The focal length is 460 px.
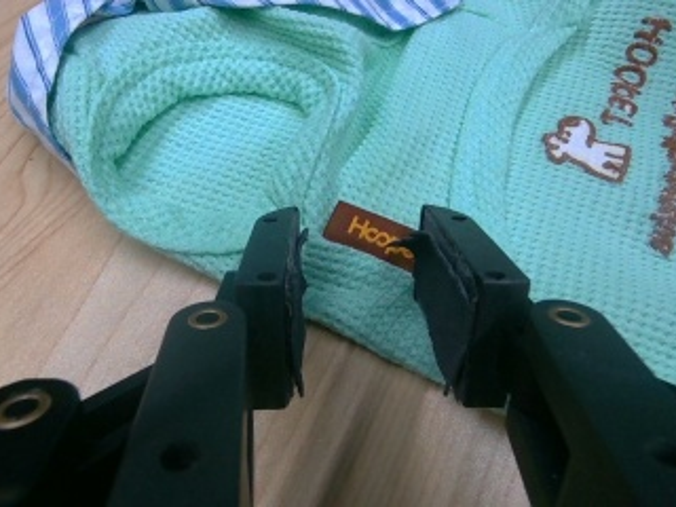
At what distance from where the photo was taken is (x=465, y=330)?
7.3 centimetres

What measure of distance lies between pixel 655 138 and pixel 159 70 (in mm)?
146

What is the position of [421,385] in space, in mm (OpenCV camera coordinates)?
(19, 30, 103)

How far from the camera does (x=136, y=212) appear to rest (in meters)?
0.112

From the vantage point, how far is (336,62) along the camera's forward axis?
126mm

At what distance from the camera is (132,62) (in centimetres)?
12.3

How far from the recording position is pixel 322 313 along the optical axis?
103mm

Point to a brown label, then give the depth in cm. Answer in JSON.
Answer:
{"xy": [366, 235], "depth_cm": 10.3}

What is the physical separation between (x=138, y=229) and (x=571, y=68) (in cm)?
14.3

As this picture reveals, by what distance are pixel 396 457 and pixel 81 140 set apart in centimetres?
10.2

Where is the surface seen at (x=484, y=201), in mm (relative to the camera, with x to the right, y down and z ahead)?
(39, -14, 123)

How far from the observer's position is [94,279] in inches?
4.46

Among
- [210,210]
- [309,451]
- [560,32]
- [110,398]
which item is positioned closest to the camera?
[110,398]

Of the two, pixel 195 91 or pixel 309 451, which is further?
pixel 195 91

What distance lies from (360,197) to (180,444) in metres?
0.074

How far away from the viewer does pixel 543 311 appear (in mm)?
67

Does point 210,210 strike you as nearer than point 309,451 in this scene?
No

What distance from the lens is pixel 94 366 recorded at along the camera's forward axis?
103 mm
